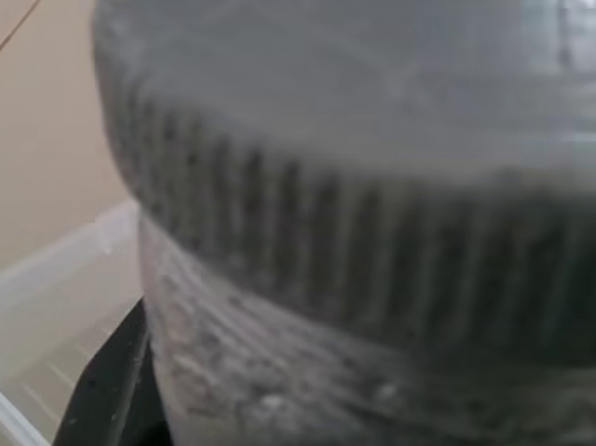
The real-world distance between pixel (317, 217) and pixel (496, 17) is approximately 28 millimeters.
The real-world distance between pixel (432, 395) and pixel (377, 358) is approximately 5 millimeters.
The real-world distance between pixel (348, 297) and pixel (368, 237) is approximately 6 millimeters.
